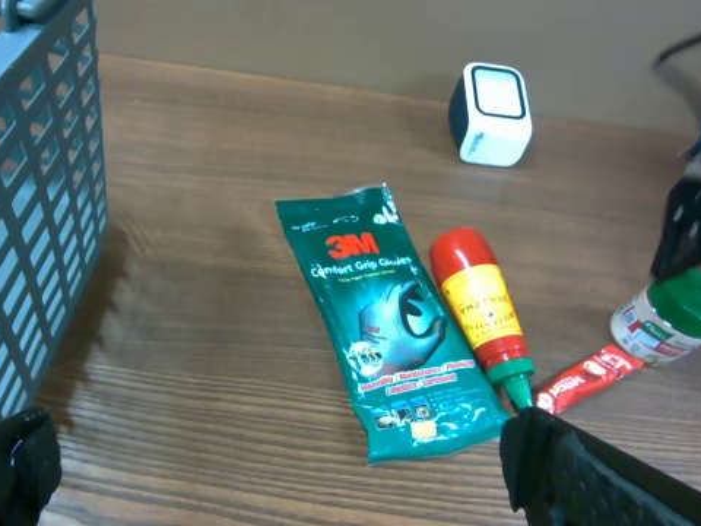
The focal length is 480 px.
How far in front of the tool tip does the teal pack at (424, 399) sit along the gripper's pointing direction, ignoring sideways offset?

23.4 cm.

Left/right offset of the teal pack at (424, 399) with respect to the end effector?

11.3 cm to the right to line up with the teal pack at (424, 399).

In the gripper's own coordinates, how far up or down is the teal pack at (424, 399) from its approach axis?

For the arm to point straight at the teal pack at (424, 399), its up/down shift in gripper coordinates is 20.3 cm down.

